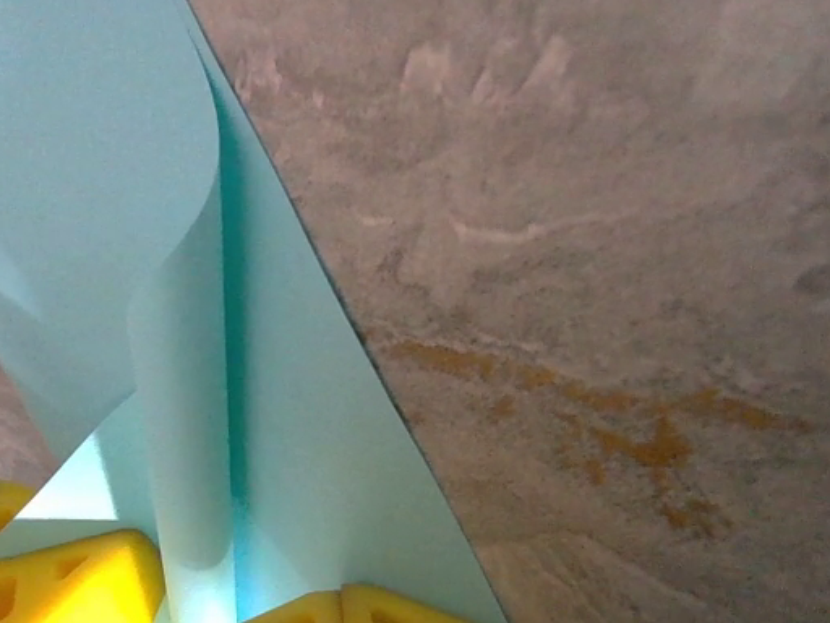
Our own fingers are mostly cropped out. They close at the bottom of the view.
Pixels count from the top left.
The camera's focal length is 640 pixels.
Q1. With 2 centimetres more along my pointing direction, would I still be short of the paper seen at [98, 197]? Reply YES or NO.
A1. YES.

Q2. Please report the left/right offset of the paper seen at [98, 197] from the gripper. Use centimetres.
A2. left: 3.9

